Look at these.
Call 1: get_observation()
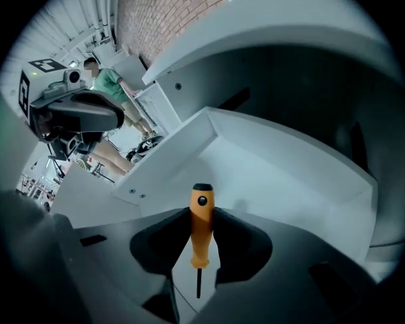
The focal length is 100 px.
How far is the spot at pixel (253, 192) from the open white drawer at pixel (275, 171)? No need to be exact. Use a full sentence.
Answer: distance from the spot at pixel (253, 192) to the open white drawer at pixel (275, 171) is roughly 0.06 metres
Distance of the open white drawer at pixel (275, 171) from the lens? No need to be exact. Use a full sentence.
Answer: The open white drawer at pixel (275, 171) lies at roughly 0.16 metres from the camera.
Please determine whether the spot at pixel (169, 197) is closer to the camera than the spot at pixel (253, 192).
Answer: No.
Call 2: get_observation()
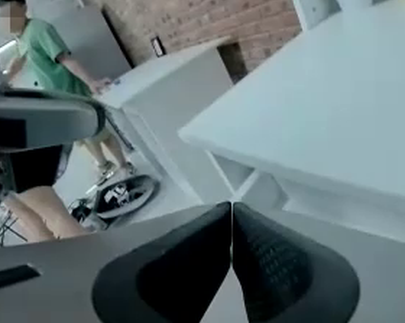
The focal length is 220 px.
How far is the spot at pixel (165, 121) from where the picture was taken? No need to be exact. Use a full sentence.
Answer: In this image, the depth of the spot at pixel (165, 121) is roughly 0.88 metres.
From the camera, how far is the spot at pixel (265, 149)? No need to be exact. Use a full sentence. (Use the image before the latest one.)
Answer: The spot at pixel (265, 149) is at a depth of 0.16 metres.
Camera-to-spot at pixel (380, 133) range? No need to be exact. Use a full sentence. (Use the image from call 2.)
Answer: The z-distance from the camera to the spot at pixel (380, 133) is 0.12 metres.
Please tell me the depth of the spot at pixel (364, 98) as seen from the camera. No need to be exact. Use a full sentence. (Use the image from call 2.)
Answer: The spot at pixel (364, 98) lies at roughly 0.15 metres from the camera.
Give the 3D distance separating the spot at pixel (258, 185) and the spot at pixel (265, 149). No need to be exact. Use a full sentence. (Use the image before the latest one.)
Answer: Measured point to point, the spot at pixel (258, 185) and the spot at pixel (265, 149) are 0.07 metres apart.
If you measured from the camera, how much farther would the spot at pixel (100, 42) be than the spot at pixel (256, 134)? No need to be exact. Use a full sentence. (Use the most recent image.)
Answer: The spot at pixel (100, 42) is farther from the camera than the spot at pixel (256, 134) by 1.67 metres.
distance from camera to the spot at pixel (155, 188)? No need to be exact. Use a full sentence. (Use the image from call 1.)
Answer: Relative to the camera, the spot at pixel (155, 188) sits at a depth of 0.23 metres.
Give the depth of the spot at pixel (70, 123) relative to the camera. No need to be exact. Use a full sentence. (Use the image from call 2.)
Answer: The camera is separated from the spot at pixel (70, 123) by 0.13 metres.
